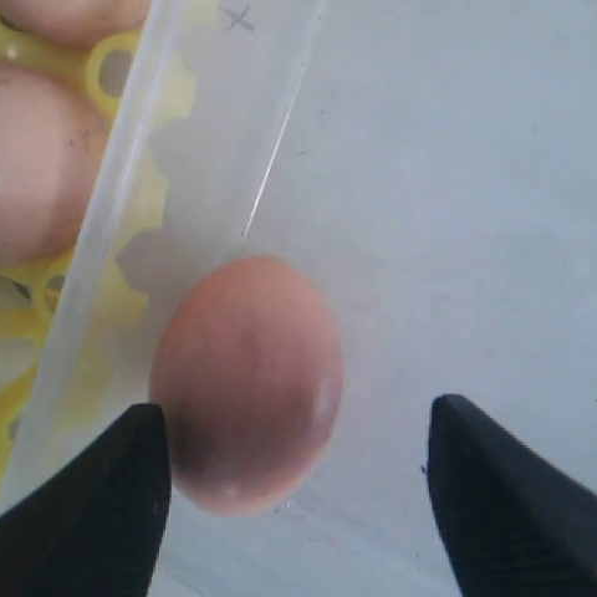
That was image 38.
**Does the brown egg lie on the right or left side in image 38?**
Left.

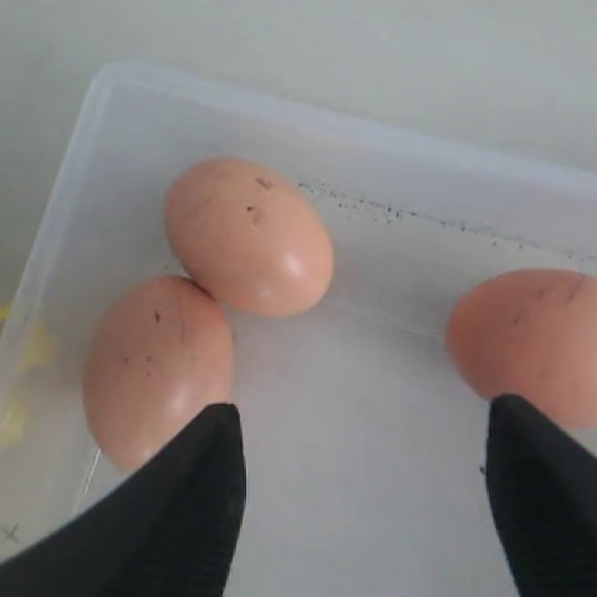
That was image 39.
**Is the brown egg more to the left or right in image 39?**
Right.

